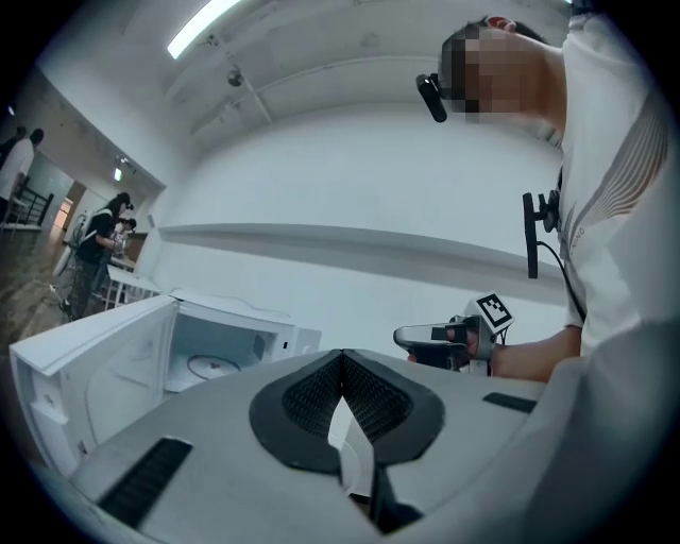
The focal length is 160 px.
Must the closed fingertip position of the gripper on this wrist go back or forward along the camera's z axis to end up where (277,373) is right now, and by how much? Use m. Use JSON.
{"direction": "back", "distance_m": 0.035}

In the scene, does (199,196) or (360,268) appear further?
(199,196)

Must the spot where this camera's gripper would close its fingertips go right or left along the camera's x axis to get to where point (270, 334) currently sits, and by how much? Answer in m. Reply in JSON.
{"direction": "left", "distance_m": 0.238}

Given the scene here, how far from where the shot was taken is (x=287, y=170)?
3.341 ft

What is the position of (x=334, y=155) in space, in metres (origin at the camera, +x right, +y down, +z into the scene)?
(-0.050, -0.805, 0.961)

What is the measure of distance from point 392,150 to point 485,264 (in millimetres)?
881

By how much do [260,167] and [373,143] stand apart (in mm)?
934

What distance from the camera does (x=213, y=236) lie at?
1.25m

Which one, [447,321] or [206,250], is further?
[206,250]

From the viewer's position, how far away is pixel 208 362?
15.96 inches

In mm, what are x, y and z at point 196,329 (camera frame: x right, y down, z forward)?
(-529, 210, 448)

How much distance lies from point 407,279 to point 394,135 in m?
1.04

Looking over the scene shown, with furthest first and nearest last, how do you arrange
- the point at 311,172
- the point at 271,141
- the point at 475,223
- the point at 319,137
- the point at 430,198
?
the point at 271,141 > the point at 319,137 > the point at 311,172 > the point at 430,198 > the point at 475,223

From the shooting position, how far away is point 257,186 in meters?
1.04

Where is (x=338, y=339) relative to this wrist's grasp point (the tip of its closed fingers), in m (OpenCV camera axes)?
(-0.023, 0.272, 0.634)

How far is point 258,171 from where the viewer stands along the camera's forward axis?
3.686 ft

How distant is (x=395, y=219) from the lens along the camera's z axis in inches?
27.34

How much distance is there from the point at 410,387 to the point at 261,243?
117.7cm

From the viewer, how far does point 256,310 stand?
52.7cm

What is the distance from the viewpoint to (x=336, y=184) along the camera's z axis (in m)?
0.85

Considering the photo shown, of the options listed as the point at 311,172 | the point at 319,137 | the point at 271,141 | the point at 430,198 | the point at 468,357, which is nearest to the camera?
the point at 468,357

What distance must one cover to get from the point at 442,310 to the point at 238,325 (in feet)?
2.65

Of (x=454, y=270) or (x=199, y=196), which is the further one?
(x=199, y=196)

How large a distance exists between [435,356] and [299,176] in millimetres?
1148

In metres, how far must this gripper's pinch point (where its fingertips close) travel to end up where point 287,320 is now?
0.50

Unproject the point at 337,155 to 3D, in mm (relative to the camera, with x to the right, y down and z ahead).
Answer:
(-28, -797, 950)

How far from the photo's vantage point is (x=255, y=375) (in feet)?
0.23
